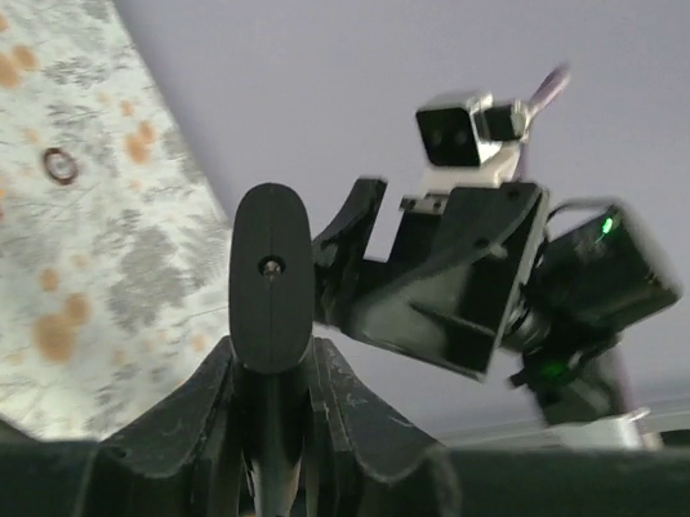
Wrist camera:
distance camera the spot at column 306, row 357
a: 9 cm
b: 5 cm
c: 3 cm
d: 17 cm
a
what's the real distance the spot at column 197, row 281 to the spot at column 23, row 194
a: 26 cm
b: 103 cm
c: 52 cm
a
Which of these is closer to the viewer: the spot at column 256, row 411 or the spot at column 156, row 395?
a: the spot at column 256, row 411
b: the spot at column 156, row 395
a
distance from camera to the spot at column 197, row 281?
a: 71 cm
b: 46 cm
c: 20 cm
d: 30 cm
a
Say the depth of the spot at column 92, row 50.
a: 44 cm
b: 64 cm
b
